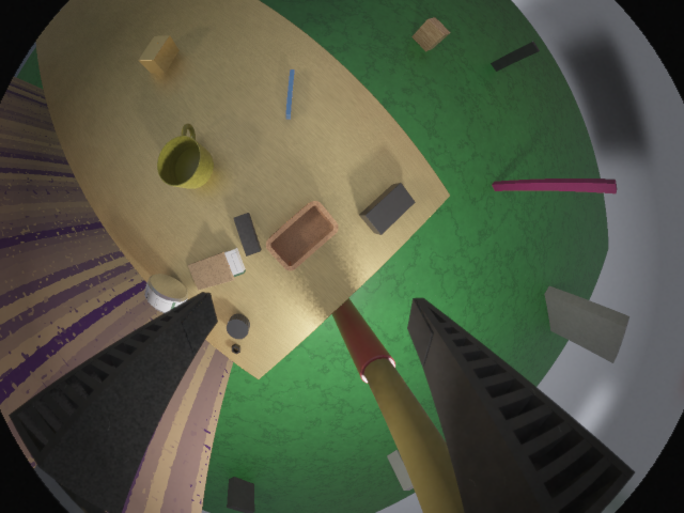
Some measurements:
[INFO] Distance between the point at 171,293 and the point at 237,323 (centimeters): 14 cm
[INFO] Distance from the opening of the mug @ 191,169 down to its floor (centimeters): 7 cm
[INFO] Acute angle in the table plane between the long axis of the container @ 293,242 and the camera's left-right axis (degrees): 40°
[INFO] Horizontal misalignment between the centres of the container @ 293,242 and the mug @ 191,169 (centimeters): 25 cm
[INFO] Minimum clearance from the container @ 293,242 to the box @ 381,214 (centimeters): 5 cm
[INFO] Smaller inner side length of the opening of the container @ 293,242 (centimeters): 5 cm
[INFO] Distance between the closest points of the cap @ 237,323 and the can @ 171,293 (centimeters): 9 cm
